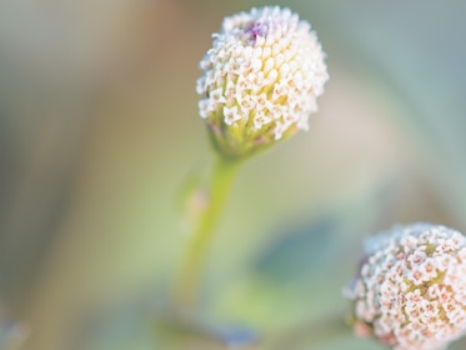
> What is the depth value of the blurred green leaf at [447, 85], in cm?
The camera sees the blurred green leaf at [447, 85] at a depth of 13.7 centimetres.
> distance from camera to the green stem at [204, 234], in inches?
Seen from the camera, the green stem at [204, 234] lies at a depth of 4.1 inches.
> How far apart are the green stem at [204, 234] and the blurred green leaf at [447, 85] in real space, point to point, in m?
The real-world distance between the green stem at [204, 234] and the blurred green leaf at [447, 85] is approximately 0.039 metres.
